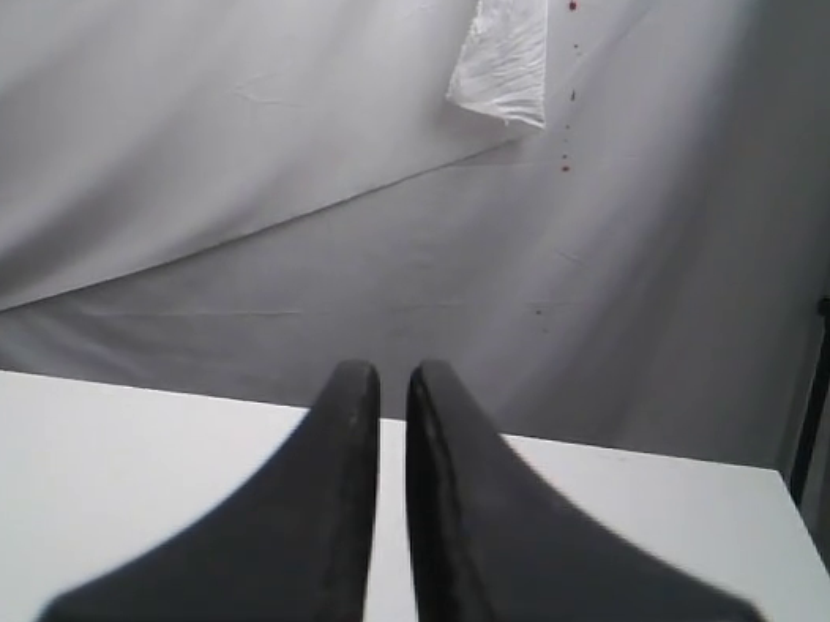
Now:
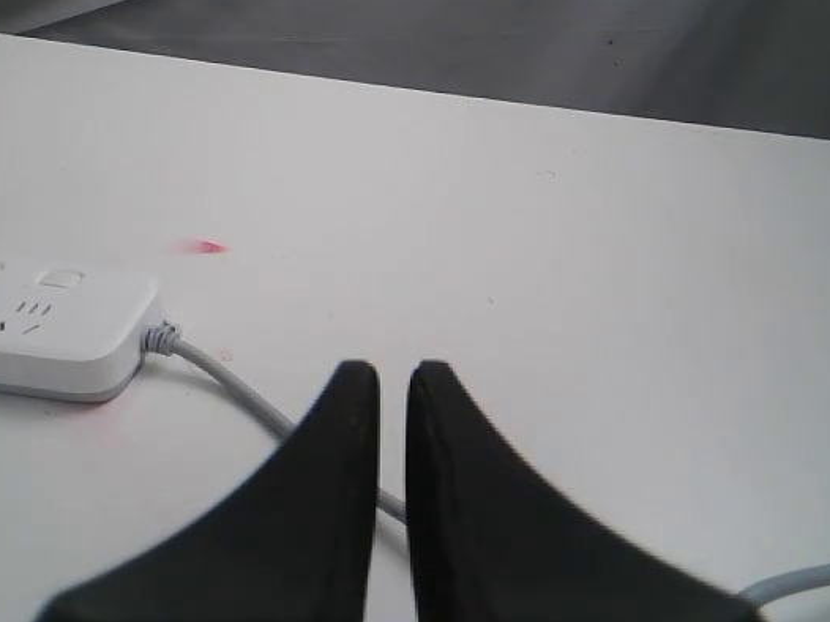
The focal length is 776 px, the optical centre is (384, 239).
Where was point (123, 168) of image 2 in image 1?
[99, 539]
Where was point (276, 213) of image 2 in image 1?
hidden
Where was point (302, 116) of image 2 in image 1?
[261, 458]
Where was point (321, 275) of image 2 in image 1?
out of view
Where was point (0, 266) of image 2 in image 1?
out of view
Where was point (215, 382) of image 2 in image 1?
out of view
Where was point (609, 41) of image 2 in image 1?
[538, 312]
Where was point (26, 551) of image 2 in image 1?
out of view
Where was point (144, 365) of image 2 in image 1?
out of view
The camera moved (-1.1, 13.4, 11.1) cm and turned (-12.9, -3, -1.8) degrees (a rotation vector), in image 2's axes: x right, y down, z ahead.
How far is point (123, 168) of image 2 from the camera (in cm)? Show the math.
Same point in image 1: (99, 539)
Lens distortion: small
Without the rotation = (99, 539) rotated by (12.9, 3, 1.8) degrees = (153, 340)
Disparity in y = 340 - 168 = 172 px
Pixels from centre = 340 - 239 = 101 px
Depth = (focal length · move down - pixels from centre · move ahead) / disparity = (776 · 13.4 - 101 · 11.1) / 172 = (10398.4 - 1121.1) / 172 = 9277.3 / 172 = 53.9 cm
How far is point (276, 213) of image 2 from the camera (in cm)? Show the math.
Same point in image 1: hidden, so can't triangulate
Depth ≈ 51.2 cm
